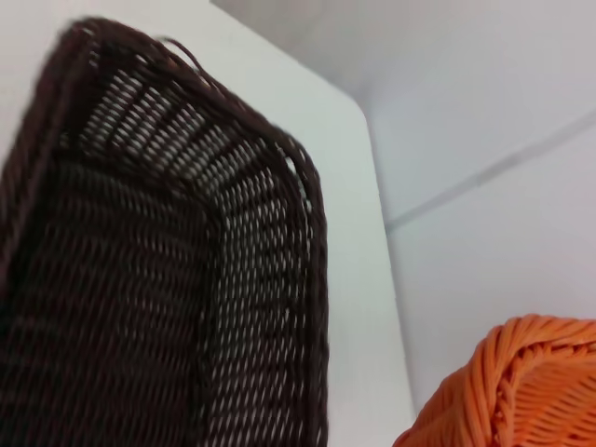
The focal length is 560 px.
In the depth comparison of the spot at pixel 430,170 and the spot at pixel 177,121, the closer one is the spot at pixel 177,121.
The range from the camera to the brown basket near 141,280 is 38 centimeters.
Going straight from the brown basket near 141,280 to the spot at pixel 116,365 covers 6 centimeters.
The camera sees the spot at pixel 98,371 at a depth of 34 centimeters.
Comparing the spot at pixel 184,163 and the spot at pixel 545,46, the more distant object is the spot at pixel 545,46.
